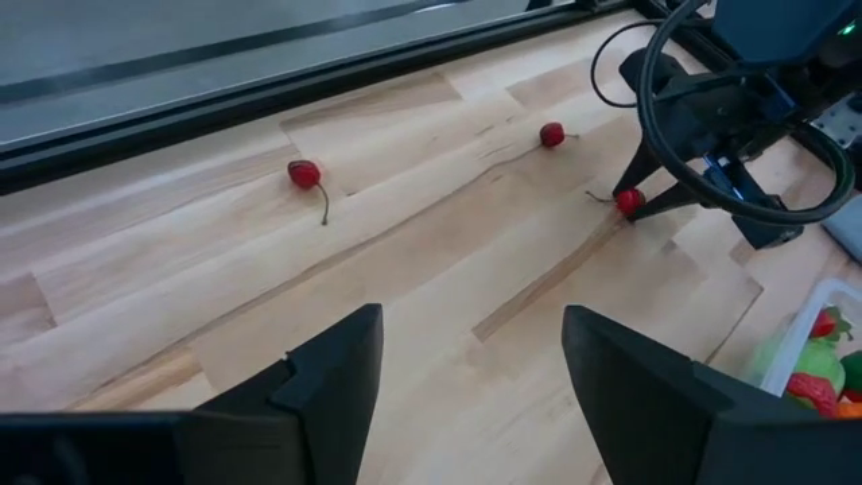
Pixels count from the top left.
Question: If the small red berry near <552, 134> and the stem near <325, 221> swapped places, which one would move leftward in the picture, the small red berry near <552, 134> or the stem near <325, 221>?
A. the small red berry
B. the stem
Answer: A

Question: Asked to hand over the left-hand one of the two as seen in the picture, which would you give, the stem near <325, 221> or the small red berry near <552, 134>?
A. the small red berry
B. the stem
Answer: B

